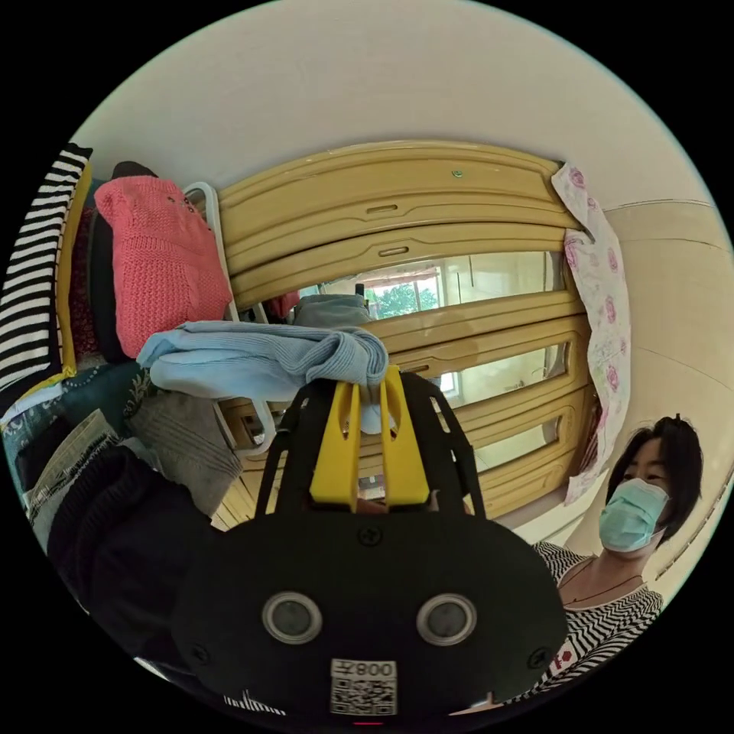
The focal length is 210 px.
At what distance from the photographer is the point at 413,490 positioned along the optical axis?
6.3 centimetres

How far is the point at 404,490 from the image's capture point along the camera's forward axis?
6.3 centimetres

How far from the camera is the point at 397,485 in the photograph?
65 mm
